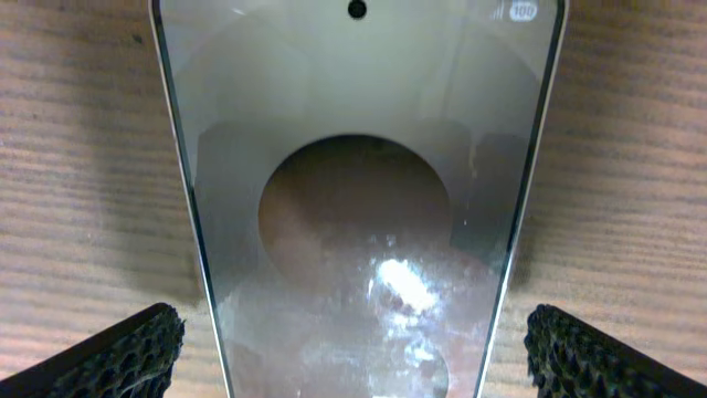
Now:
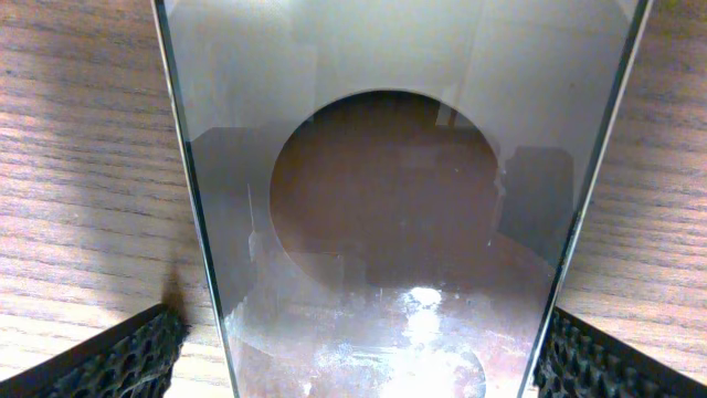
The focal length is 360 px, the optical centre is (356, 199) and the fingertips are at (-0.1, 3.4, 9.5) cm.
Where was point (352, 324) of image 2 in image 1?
[331, 326]
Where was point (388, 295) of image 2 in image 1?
[360, 300]
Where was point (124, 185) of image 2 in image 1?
[132, 209]
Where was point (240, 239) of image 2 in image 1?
[236, 255]
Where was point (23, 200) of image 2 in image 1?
[43, 224]
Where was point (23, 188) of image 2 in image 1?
[43, 214]
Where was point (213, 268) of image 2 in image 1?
[213, 280]
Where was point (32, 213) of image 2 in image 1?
[50, 235]
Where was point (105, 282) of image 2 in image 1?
[115, 293]
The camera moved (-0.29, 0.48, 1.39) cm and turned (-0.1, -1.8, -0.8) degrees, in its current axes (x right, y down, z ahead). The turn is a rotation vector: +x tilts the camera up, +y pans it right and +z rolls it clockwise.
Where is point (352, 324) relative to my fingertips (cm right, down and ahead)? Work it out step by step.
Match in image 1: (331, 326)
Lens distortion: small
Without the rotation = (331, 326) rotated by (0.1, 1.8, 0.8) degrees = (341, 325)
Disparity in x = 341 - 352 = -11 px
Pixels from centre = 341 - 356 = -15 px
Depth = (focal length * move right - pixels from centre * move ahead) / disparity = (360 * (-0.29) - (-15) * 1.39) / (-11) = (-104.4 - (-20.85)) / (-11) = -83.55 / (-11) = 7.6 cm
Right of the camera = (x - centre x) * depth / focal length = (352 - 356) * 7.6 / 360 = -0.1 cm
Down from the camera = (y - centre y) * depth / focal length = (324 - 199) * 7.6 / 360 = 2.6 cm
From the fingertips = (right, down, depth) - fingertips = (-0.1, 2.6, 7.6) - (-0.1, 3.4, 9.5) = (0.0, -0.8, -1.9) cm
Is that point where the fingertips would close? maybe
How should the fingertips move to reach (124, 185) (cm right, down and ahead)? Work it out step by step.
Match in image 1: (132, 209)
Lens distortion: small
Without the rotation = (132, 209) rotated by (0.1, 1.8, 0.8) degrees = (147, 205)
Disparity in x = 147 - 124 = 23 px
Pixels from centre = 147 - 356 = -209 px
Depth = (focal length * move right - pixels from centre * move ahead) / disparity = (360 * (-0.29) - (-209) * 1.39) / 23 = (-104.4 - (-290.51)) / 23 = 186.11 / 23 = 8.1 cm
Right of the camera = (x - centre x) * depth / focal length = (124 - 356) * 8.1 / 360 = -5.2 cm
Down from the camera = (y - centre y) * depth / focal length = (185 - 199) * 8.1 / 360 = -0.3 cm
From the fingertips = (right, down, depth) - fingertips = (-5.2, -0.3, 8.1) - (-0.1, 3.4, 9.5) = (-5.1, -3.7, -1.4) cm
Is that point where the fingertips would close? no
